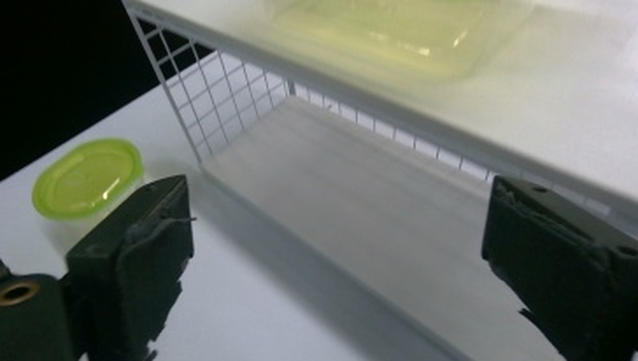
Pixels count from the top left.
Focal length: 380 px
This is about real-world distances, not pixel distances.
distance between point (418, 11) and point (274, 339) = 25.4 centimetres
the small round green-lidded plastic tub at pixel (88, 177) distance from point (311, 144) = 23.1 centimetres
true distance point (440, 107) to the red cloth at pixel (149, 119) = not in frame
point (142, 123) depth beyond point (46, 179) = 13.1 centimetres
